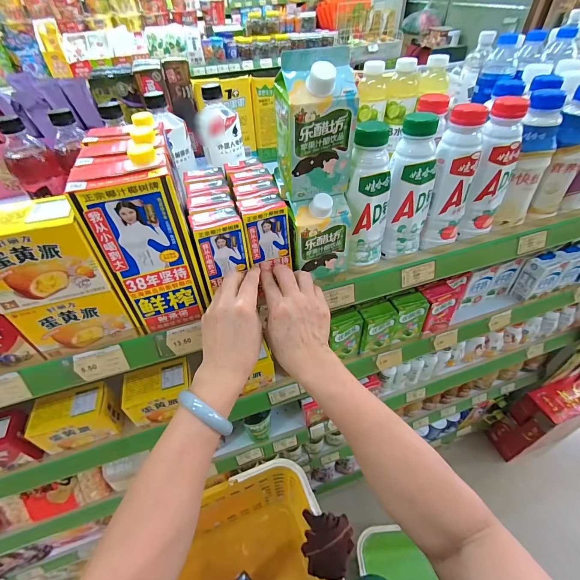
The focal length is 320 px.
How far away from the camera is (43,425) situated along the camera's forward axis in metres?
0.490

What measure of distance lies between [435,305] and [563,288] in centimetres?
37.4

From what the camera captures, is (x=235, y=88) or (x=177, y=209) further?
(x=235, y=88)

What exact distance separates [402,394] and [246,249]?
2.211 feet

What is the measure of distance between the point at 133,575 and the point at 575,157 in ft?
2.328

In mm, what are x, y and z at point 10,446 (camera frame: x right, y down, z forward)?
(-426, 239, 486)

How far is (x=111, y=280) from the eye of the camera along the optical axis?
0.345 metres

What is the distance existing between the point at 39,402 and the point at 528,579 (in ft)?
2.120

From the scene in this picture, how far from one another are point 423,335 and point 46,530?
93.6 centimetres

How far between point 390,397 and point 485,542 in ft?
1.973

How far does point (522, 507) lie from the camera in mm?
1275

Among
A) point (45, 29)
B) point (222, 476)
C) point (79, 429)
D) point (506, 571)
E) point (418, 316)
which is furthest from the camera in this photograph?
point (45, 29)

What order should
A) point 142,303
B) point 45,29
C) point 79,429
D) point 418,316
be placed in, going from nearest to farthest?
point 142,303, point 79,429, point 418,316, point 45,29

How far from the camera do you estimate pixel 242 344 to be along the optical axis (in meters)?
0.337

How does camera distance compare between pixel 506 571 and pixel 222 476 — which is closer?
pixel 506 571

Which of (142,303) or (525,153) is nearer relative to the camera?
(142,303)

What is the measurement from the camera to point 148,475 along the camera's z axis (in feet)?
0.937

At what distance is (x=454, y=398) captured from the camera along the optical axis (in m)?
1.058

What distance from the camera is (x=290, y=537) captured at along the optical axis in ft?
2.802

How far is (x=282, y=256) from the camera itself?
41.9 cm

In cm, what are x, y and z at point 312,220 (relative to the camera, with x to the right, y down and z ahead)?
(2.8, -8.4, 38.7)

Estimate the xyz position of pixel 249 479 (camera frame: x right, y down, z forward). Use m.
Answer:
(-0.098, 0.460, 0.773)

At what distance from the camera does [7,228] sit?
0.288 meters
